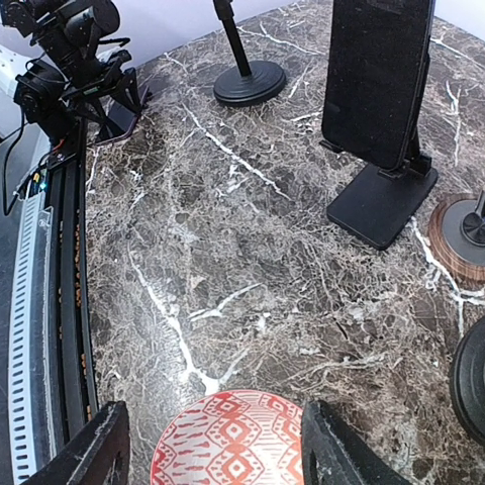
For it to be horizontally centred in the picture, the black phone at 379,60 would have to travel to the left.
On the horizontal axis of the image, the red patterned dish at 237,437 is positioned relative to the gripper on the right.
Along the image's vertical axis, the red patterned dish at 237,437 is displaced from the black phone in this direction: down.
